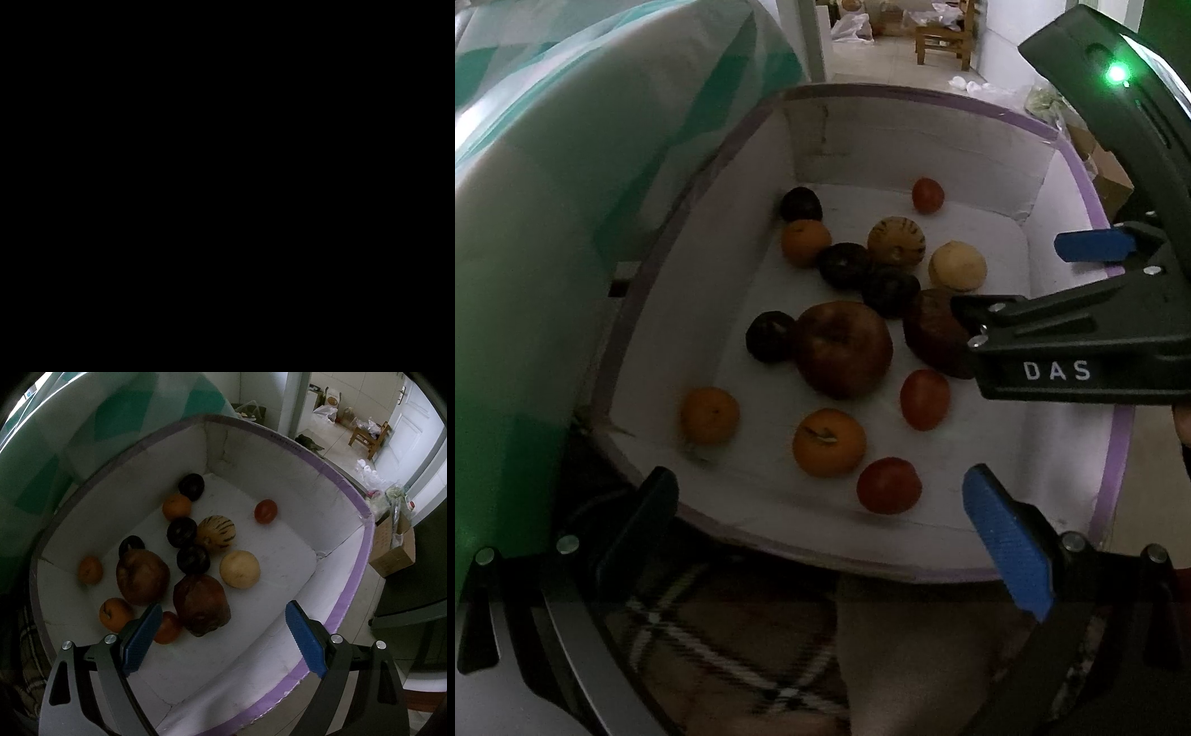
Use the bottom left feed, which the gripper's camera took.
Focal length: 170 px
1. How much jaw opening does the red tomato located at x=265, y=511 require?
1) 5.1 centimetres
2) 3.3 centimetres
2
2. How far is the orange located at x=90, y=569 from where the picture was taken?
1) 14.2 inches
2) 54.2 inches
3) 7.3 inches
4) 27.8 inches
3
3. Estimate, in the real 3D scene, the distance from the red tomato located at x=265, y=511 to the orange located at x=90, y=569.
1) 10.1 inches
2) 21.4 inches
1
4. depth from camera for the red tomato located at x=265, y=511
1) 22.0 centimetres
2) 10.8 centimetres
1
